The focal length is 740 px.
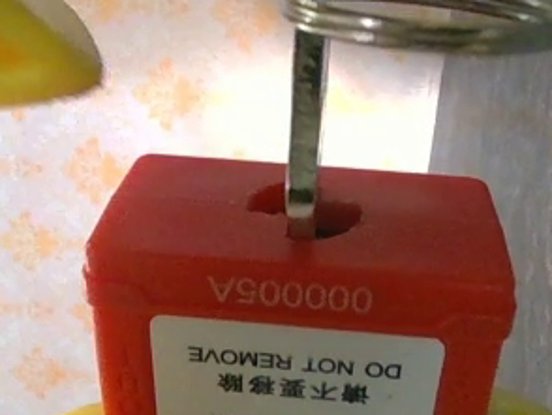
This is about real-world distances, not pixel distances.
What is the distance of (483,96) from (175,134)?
0.264 m

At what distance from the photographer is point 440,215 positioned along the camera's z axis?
7.3 centimetres

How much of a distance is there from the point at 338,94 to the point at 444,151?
98 millimetres

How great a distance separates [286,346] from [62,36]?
34 millimetres

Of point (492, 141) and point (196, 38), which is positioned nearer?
point (492, 141)

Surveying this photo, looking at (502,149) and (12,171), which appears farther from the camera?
(12,171)

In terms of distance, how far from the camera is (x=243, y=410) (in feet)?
0.237

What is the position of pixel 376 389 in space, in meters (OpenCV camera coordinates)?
(0.009, 0.017, 0.069)

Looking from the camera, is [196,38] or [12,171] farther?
[12,171]

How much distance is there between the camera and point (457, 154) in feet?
1.724

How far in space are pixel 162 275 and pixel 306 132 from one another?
18mm

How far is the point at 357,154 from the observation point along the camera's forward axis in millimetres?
620

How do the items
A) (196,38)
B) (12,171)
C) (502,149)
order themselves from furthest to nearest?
(12,171), (196,38), (502,149)

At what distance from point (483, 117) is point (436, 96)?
5.33 inches

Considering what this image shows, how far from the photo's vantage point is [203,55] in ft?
1.931

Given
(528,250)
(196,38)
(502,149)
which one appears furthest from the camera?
(196,38)

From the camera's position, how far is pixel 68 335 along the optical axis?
2.316 feet

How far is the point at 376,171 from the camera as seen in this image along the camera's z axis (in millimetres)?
79

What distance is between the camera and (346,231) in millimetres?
74

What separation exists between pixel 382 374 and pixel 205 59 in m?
0.543

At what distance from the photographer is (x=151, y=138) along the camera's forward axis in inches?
24.37

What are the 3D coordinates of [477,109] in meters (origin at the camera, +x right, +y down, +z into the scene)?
(0.133, -0.064, 0.480)

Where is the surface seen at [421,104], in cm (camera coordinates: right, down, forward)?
(11.9, -8.5, 59.9)
